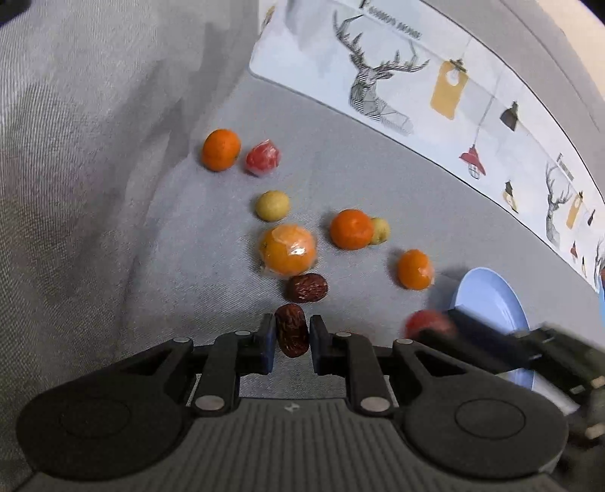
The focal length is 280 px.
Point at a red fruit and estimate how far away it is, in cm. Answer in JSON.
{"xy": [263, 158], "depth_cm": 23.6}
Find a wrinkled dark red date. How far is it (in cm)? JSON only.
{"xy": [293, 332], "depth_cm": 13.9}
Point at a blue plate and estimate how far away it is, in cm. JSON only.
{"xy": [484, 294], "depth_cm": 29.5}
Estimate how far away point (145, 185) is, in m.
0.153
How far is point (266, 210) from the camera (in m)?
0.222
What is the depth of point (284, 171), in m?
0.268
